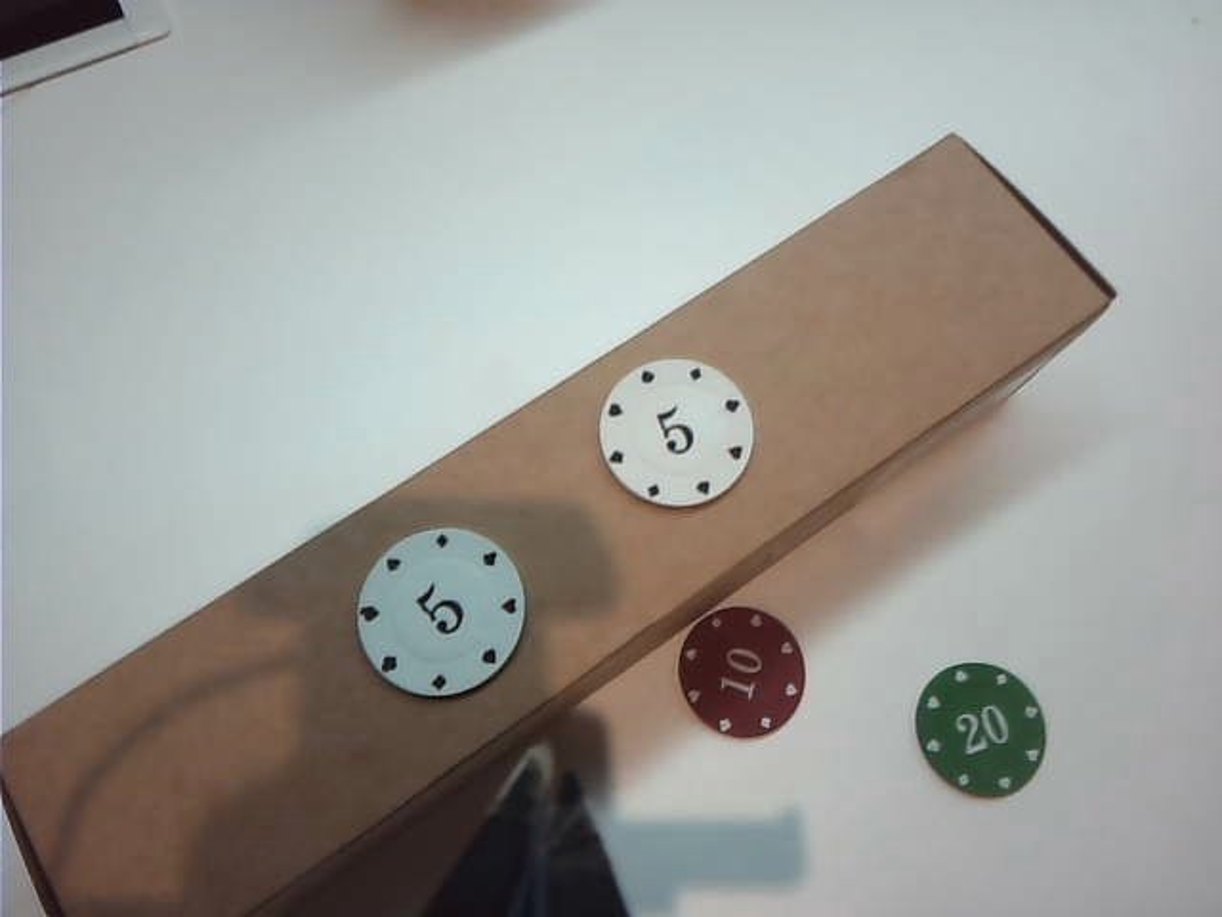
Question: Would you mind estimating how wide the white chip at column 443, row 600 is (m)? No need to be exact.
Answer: about 0.04 meters

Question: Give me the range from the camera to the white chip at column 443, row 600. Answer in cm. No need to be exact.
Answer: about 20 centimeters

